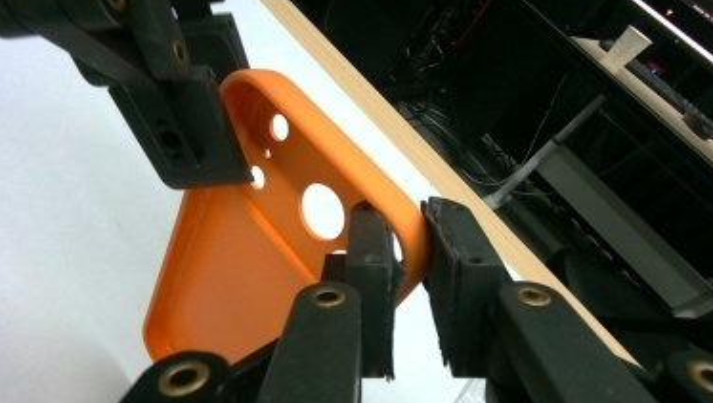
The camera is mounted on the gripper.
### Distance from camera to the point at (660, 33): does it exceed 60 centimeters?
Yes.

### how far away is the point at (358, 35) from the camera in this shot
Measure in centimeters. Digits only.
161.7

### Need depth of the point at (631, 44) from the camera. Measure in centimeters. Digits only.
106.2

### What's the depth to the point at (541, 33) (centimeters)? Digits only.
98.4

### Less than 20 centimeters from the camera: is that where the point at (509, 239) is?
No.

